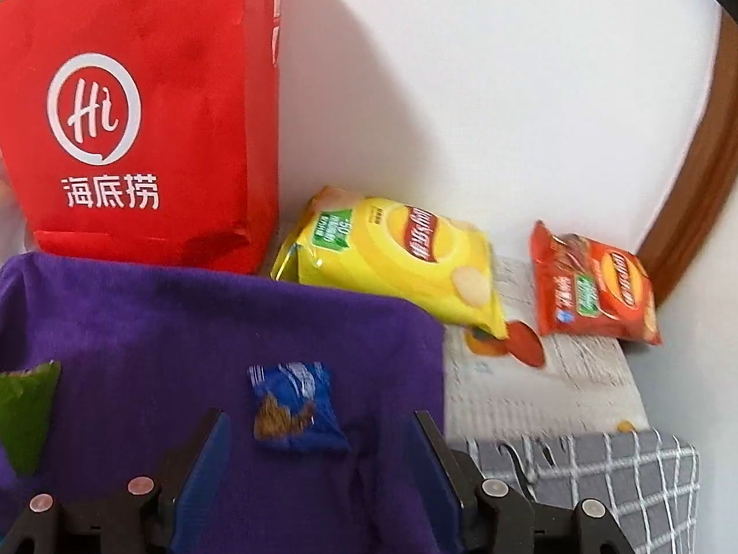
Query: If the green snack packet at (16, 401) is to end up where the blue snack packet at (296, 419) is now, must it go right or left in the camera view?
Result: Right.
Query: For someone standing in front of the camera and facing it, is the red paper bag at (132, 74) to their left or right?
Result: Right.
Query: If x increases rightward in the image, is the image x of the green snack packet at (16, 401) minus the image x of the blue snack packet at (296, 419) negative or positive?
Result: Negative.
